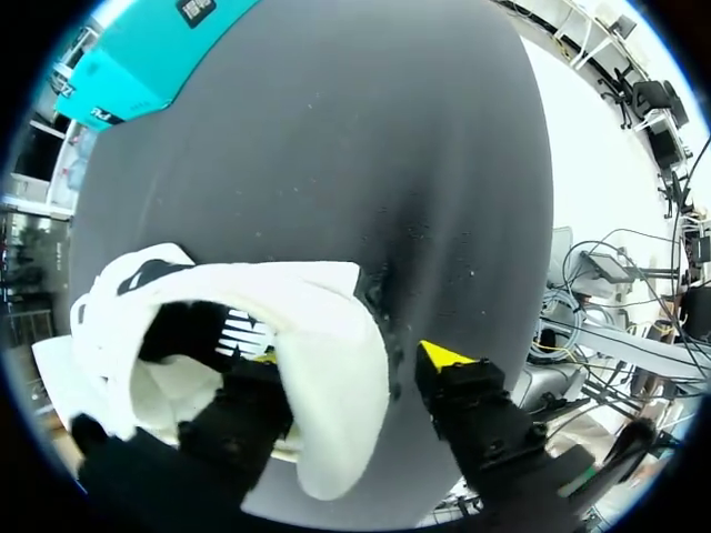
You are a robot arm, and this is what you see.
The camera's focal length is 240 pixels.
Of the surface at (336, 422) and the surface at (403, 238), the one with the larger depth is the surface at (403, 238).
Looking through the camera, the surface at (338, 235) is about 15cm away.
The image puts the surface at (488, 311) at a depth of 15cm.
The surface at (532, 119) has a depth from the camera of 15cm.
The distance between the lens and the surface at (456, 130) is 15cm.
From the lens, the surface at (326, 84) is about 15cm away.
